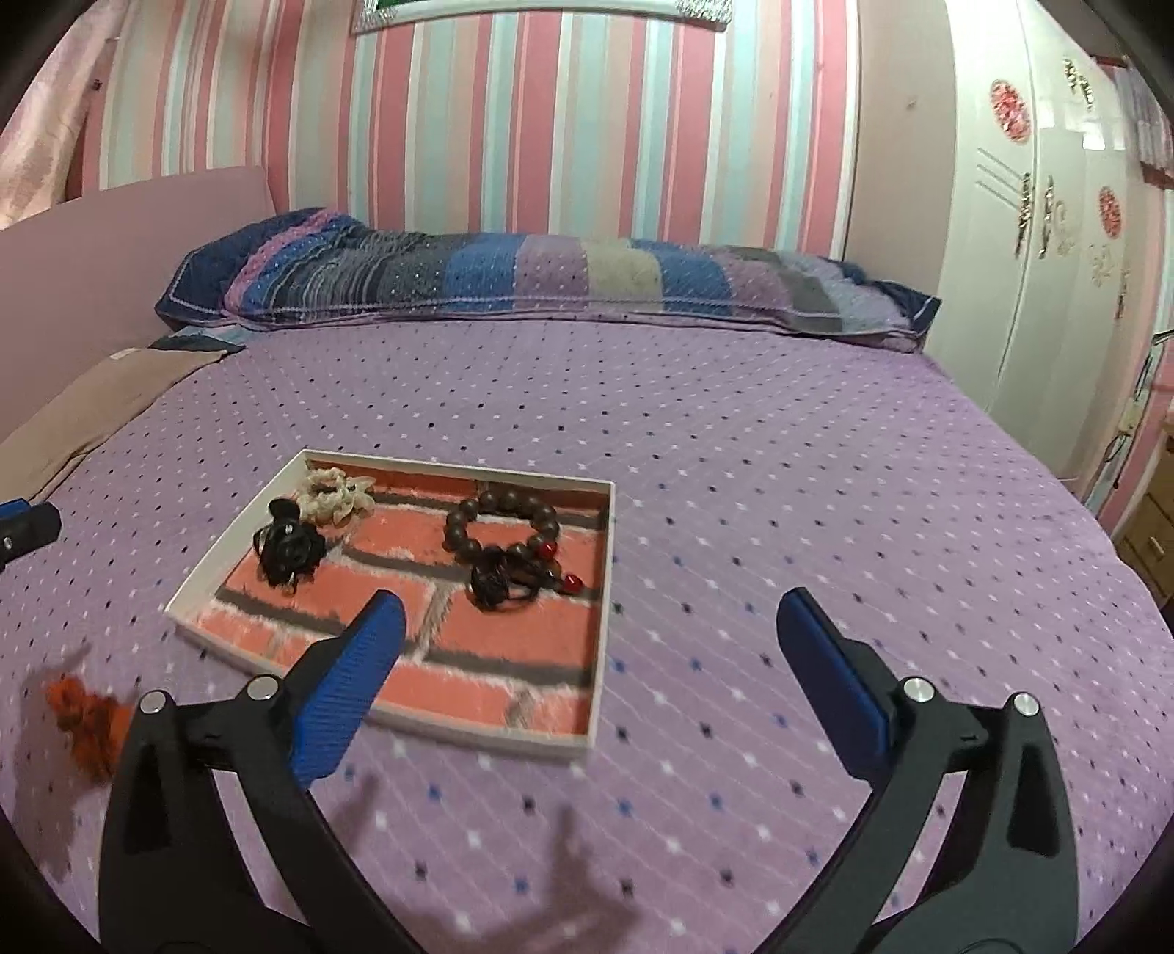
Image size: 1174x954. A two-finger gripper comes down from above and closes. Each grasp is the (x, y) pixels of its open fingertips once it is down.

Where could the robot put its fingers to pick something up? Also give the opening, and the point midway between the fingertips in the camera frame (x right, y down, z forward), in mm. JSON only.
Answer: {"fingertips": [[576, 651], [622, 680]], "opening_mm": 37, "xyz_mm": [9, 128, 275]}

